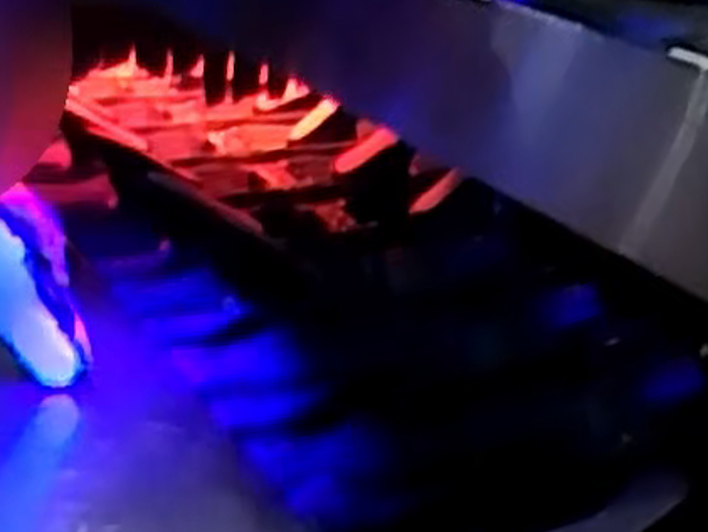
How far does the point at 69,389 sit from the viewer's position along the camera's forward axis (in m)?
1.075

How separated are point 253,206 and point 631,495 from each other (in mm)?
949

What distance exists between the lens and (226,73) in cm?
223.9

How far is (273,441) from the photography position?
1.103 metres

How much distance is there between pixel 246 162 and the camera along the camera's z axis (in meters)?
1.896

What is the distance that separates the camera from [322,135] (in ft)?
6.781

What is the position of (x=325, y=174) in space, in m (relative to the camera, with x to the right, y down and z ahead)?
(-0.044, -0.139, 1.849)

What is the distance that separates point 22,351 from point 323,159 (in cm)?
90.8

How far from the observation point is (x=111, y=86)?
92.73 inches

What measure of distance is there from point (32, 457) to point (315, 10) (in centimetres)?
44.2

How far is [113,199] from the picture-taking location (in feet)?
5.761

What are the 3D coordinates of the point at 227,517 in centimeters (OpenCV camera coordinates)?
(-9.7, 19.2, 92.6)

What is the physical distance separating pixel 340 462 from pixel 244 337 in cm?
30.1

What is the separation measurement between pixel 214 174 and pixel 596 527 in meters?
1.076

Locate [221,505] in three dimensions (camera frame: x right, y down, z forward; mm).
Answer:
(-104, 187, 946)

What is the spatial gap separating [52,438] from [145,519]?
6.27 inches

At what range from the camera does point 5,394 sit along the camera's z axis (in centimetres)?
106.5

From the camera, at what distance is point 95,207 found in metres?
1.771
